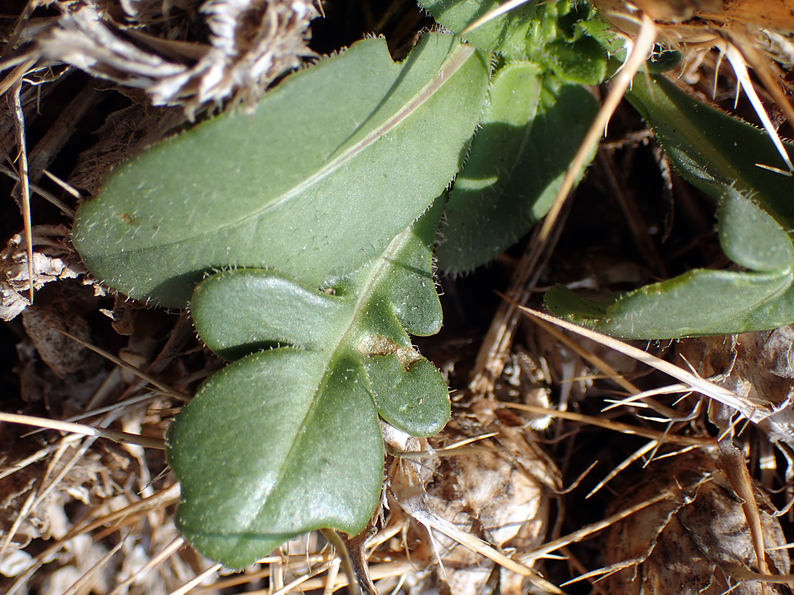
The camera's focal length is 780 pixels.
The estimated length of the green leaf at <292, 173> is 4.3 cm.
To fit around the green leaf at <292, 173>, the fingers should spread 1.8 cm.
